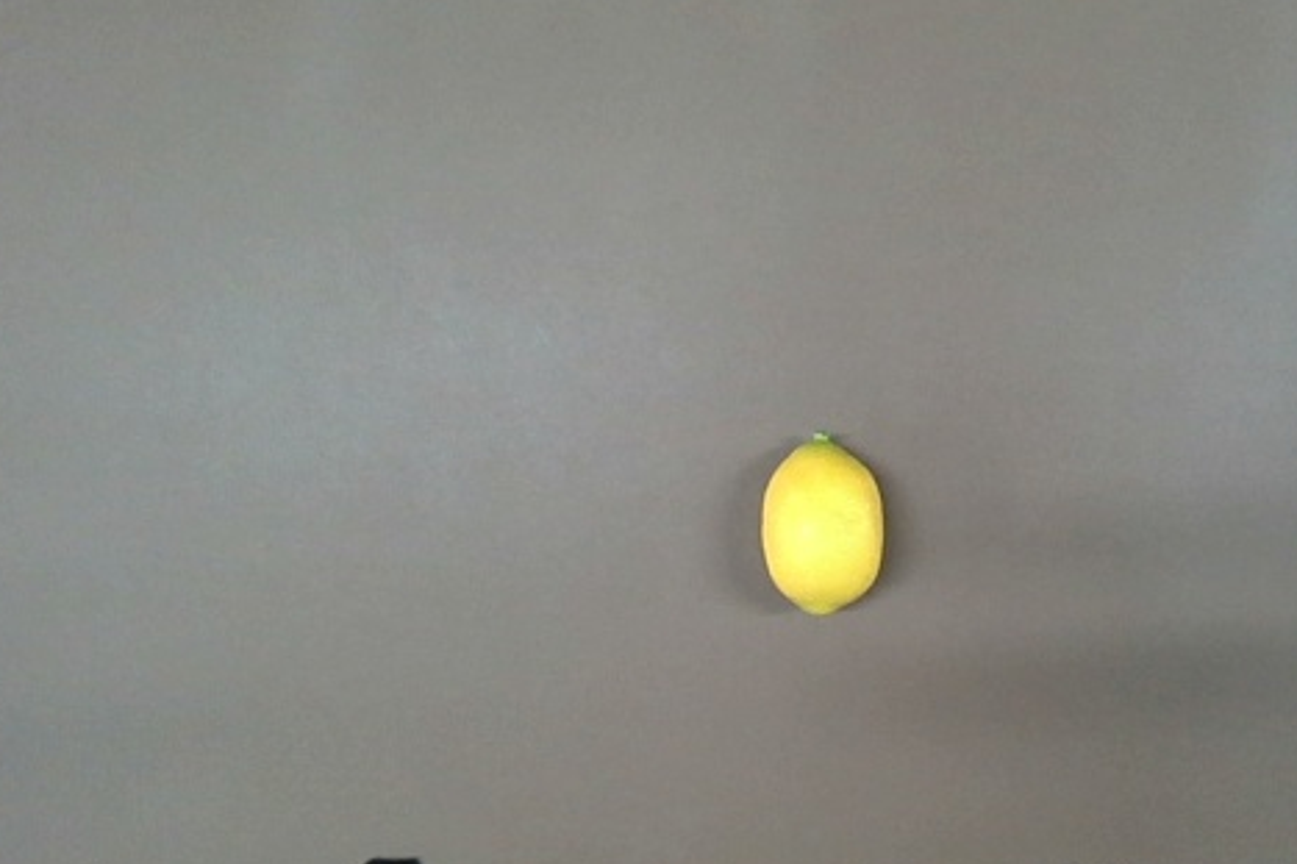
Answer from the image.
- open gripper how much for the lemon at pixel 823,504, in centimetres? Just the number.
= 5.9
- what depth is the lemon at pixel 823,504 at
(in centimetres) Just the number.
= 54.1
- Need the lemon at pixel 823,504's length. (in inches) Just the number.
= 3.6
